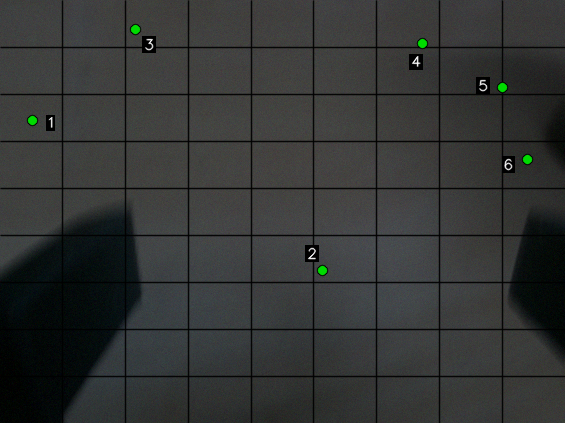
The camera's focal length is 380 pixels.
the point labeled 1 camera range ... 17 centimetres.
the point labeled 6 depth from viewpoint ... 21 centimetres.
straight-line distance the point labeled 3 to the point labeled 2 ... 19 centimetres.
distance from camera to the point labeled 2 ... 15 centimetres.
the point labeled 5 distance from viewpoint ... 26 centimetres.
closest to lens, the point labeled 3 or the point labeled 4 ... The point labeled 3.
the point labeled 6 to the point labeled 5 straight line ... 7 centimetres.
